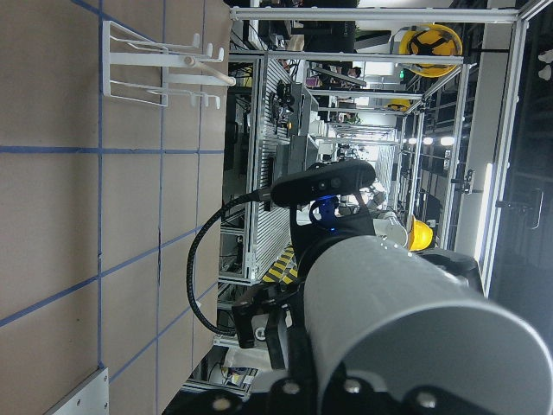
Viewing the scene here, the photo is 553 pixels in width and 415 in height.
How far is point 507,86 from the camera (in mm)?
1361

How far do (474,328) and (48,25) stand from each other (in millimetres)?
685

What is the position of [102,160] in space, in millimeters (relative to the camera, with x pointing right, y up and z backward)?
(-333, 87, -749)

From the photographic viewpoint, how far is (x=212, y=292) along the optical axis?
145.6 cm

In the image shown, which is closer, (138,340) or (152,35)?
(152,35)

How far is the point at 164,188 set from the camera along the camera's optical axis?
3.296 feet

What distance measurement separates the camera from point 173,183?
1.052m

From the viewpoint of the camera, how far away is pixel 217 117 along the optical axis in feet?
4.351

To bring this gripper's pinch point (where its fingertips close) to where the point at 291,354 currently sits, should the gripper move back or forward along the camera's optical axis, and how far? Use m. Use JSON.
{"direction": "back", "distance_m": 0.025}

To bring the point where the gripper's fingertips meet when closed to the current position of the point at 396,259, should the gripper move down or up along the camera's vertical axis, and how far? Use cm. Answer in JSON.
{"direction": "up", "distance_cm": 3.8}

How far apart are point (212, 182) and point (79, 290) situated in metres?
0.679

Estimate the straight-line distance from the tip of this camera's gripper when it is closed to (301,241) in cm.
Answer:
16.4

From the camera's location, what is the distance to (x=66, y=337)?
2.283ft

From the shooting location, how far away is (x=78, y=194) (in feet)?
2.273

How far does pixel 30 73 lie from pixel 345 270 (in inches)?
23.60

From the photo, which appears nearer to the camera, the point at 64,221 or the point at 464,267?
the point at 464,267

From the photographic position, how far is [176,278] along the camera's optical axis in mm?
1131

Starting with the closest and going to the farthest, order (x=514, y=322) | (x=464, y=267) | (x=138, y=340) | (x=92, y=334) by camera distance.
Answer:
(x=514, y=322) < (x=464, y=267) < (x=92, y=334) < (x=138, y=340)

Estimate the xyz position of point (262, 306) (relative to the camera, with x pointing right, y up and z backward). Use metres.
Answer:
(-0.011, -0.062, -0.250)

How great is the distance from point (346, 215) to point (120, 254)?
2.148 ft

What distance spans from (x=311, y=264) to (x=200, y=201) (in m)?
1.011

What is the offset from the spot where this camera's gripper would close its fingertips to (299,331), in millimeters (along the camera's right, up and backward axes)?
(-5, 11, 7)

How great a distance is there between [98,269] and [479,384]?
0.759 meters

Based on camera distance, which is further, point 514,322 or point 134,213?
point 134,213

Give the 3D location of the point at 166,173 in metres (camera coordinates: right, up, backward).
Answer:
(-0.287, 0.085, -1.007)

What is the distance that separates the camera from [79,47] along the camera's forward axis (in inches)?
25.90

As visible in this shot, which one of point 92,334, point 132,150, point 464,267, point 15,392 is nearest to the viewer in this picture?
point 464,267
